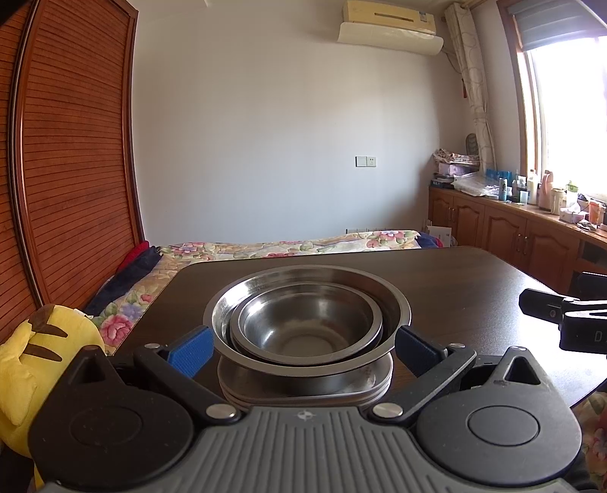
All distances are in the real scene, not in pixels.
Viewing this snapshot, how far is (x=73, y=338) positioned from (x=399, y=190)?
2391 millimetres

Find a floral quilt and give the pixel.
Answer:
(288,247)

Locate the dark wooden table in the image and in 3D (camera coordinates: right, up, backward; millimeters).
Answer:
[474,281], at (301, -30, -442)

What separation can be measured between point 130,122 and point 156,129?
1033 mm

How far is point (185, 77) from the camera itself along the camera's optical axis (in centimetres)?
179.5

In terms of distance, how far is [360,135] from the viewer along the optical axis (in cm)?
210.5

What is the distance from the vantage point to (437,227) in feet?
6.979

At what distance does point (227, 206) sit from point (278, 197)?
41.8 cm

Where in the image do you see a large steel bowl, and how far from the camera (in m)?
(395, 303), 0.222 m

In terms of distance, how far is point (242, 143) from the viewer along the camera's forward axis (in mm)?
2048

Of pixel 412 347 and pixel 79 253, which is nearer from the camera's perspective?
pixel 412 347

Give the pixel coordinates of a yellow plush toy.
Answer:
[34, 360]

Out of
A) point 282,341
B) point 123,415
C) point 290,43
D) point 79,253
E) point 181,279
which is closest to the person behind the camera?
point 123,415

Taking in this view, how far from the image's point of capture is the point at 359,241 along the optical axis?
1.524m

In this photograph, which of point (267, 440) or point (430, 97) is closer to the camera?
point (267, 440)

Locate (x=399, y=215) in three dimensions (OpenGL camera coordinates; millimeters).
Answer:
(811, 428, -2356)

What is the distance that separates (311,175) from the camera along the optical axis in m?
2.186

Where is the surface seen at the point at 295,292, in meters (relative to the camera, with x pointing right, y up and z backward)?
(-0.011, -0.028, -0.284)

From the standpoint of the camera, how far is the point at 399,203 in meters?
2.320

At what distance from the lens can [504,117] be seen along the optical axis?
154.7 cm

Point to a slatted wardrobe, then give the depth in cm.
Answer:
(72, 171), 70.1 cm

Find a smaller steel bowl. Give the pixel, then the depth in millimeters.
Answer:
(304,322), 280 millimeters

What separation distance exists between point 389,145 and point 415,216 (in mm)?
663
